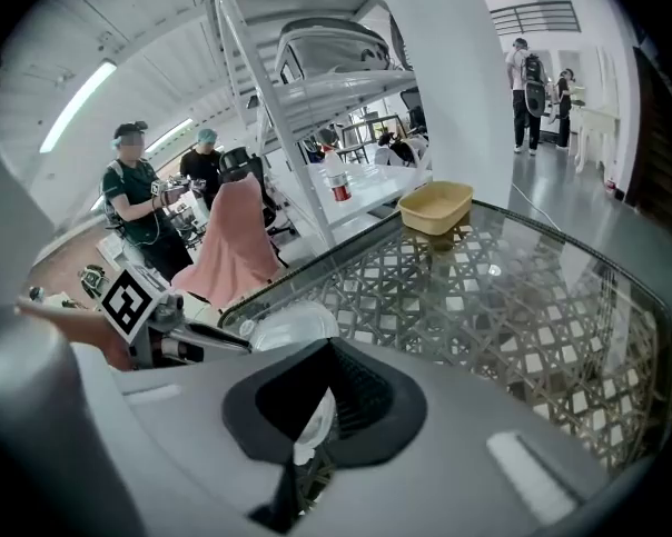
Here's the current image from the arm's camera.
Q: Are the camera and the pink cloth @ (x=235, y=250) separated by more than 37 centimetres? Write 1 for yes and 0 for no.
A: 1
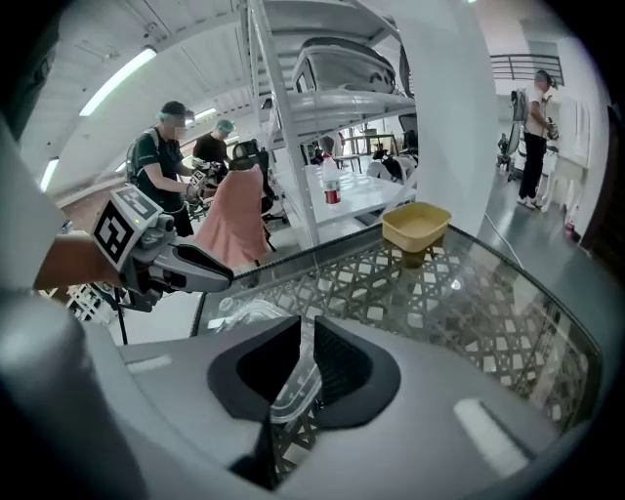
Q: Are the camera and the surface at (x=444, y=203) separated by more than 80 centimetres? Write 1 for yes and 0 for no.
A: 0
